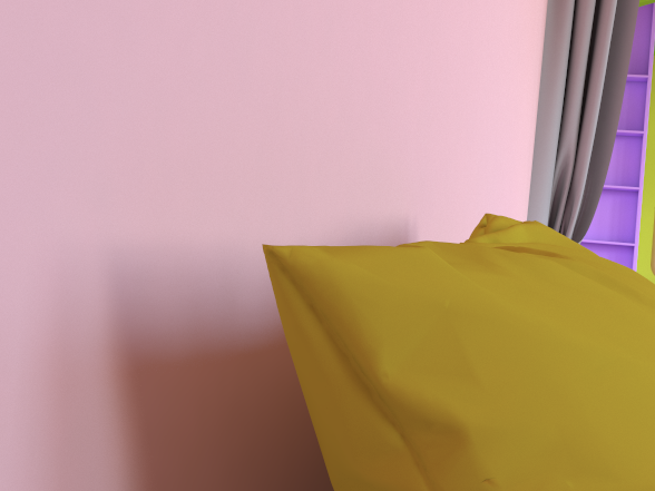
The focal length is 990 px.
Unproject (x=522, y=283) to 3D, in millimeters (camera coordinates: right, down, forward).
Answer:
(146, 28, 732)

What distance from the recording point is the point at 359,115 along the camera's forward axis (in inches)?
49.6

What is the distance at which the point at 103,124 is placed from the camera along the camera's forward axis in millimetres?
653

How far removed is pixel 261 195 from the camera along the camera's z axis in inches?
37.2

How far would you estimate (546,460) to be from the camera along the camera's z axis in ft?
2.10

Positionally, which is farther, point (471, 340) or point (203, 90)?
point (203, 90)

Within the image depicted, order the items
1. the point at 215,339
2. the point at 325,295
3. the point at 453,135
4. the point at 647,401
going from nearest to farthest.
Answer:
the point at 325,295 → the point at 647,401 → the point at 215,339 → the point at 453,135

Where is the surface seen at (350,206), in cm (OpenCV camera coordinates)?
(3, -5, 126)

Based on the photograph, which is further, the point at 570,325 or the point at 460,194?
the point at 460,194

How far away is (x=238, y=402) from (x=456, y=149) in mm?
1171

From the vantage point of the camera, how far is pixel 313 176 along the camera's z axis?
1.10 metres

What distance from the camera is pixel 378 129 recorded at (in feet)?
4.46

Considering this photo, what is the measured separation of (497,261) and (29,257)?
14.0 inches

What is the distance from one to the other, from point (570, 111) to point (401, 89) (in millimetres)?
2444

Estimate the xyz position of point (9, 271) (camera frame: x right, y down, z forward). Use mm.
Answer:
(-179, 14, 571)

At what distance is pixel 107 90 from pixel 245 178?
0.26m

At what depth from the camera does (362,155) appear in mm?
1292

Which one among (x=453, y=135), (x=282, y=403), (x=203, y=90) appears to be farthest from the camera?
(x=453, y=135)

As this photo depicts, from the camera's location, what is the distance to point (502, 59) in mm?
2611

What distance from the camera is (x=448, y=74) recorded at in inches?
72.6

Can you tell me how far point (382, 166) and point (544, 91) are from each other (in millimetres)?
2520

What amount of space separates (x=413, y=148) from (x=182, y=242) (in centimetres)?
87
